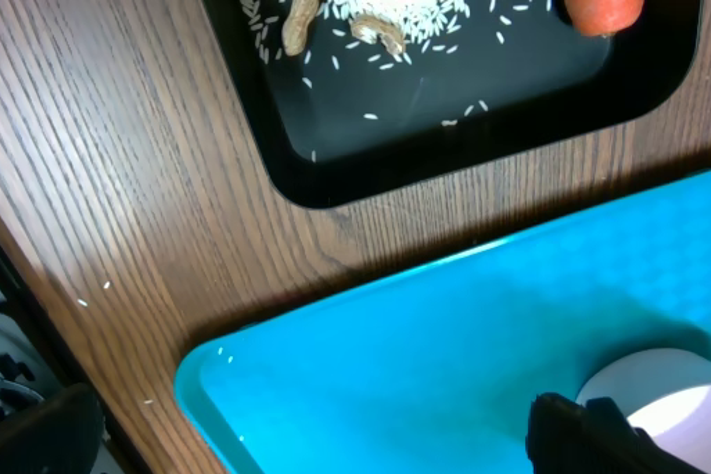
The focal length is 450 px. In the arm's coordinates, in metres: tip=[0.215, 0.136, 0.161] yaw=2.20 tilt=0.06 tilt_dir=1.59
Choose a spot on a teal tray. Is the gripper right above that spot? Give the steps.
Teal tray: pixel (359, 399)
Where the gripper would land: (301, 171)
Error right in the picture ≈ 0.042 m
Error up in the picture ≈ -0.177 m
Picture right, in the arm's axes = (cos(yaw), sin(yaw)) = (cos(2.20), sin(2.20)) = (-0.589, 0.808)
Picture up, in the arm's axes = (-sin(yaw), cos(yaw)) = (-0.808, -0.589)
Move = error right × picture right + error up × picture up = 0.042 × (-0.589, 0.808) + (-0.177) × (-0.808, -0.589) = (0.118, 0.138) m
Target = tip + move = (0.215, 0.136) + (0.118, 0.138) = (0.333, 0.274) m
Distance to move = √(0.118² + 0.138²) = 0.182 m
Lined up (within 0.02 m)? 0.182 ≥ 0.02, so no
